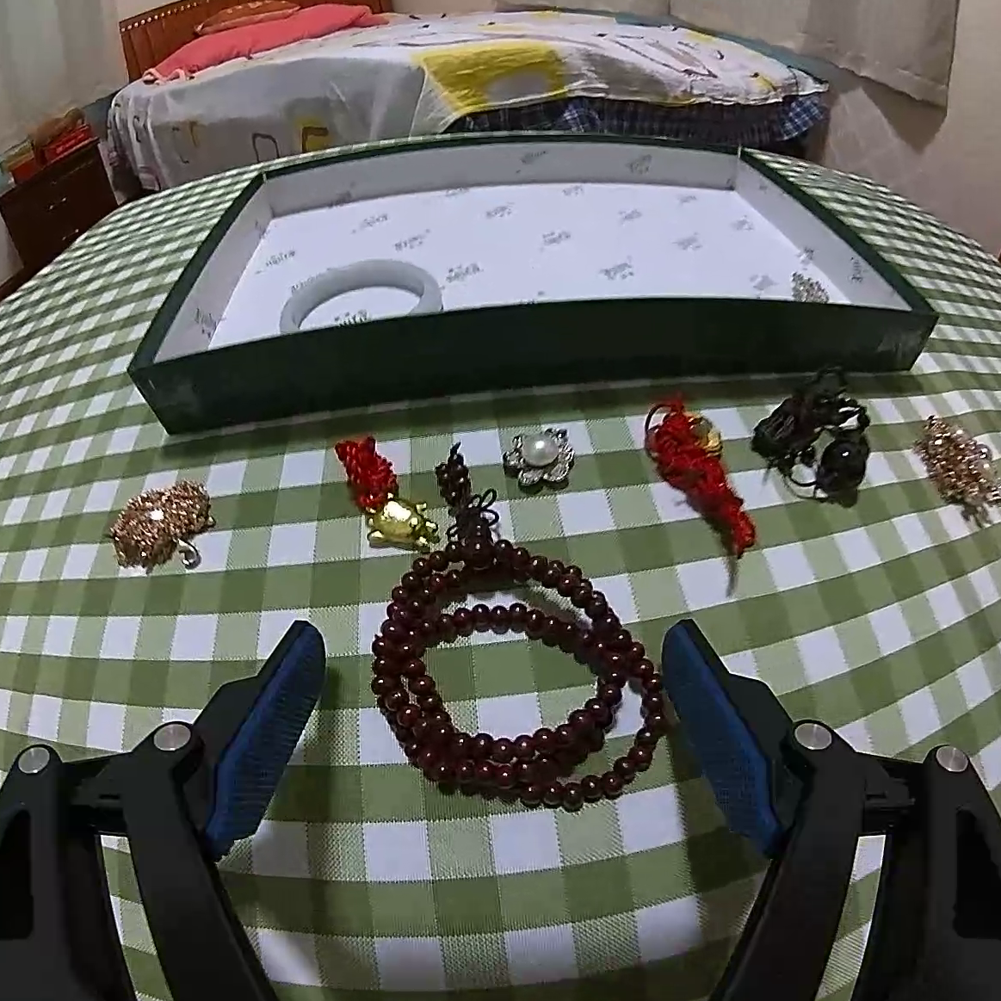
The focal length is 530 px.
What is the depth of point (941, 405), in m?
0.180
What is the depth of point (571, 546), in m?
0.144
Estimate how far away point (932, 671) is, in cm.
11.2
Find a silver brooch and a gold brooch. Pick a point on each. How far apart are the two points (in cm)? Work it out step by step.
Silver brooch: at (540, 455), depth ≈ 15.7 cm
Gold brooch: at (157, 525), depth ≈ 14.3 cm
Offset across the image ≈ 12.2 cm
Depth offset = 15.7 - 14.3 = 1.4 cm
Distance = sqrt(offset across the image^2 + depth offset^2) = sqrt(12.2^2 + 1.4^2) = 12.3 cm
